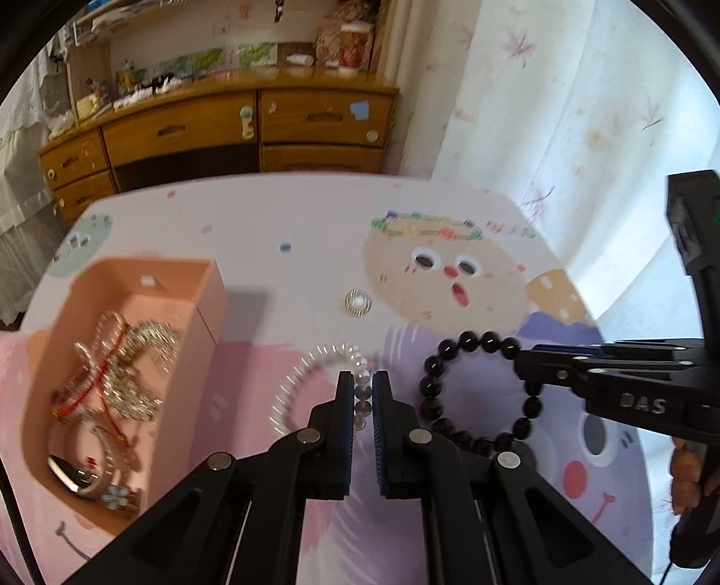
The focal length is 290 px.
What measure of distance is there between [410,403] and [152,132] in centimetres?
85.5

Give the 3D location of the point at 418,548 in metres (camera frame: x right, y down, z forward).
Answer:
(0.035, 0.147, 0.113)

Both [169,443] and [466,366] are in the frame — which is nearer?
[169,443]

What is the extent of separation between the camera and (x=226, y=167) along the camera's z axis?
2.234 ft

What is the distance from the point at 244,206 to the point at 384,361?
22.0cm

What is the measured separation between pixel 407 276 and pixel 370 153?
1.969 ft

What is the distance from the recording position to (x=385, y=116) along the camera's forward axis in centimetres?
63.9

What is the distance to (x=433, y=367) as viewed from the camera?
0.185 meters

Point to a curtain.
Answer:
[568, 109]

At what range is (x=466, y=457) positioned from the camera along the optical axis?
6.9cm

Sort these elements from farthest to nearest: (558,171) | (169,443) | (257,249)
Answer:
(558,171), (257,249), (169,443)

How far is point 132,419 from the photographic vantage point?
131mm

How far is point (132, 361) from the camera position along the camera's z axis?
15.6cm

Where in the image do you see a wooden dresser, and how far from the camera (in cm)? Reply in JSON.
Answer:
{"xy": [246, 123], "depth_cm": 59.2}

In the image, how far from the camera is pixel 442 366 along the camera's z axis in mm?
185

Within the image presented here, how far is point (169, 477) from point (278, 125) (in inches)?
29.16

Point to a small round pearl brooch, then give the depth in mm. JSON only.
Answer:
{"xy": [359, 301], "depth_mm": 223}

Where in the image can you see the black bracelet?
(471, 342)

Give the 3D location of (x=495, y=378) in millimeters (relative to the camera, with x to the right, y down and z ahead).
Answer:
(103, 64, 193)

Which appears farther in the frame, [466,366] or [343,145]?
[343,145]

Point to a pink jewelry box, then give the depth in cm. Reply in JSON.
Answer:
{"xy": [205, 291], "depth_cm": 15.6}

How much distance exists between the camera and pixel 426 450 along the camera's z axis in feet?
0.227
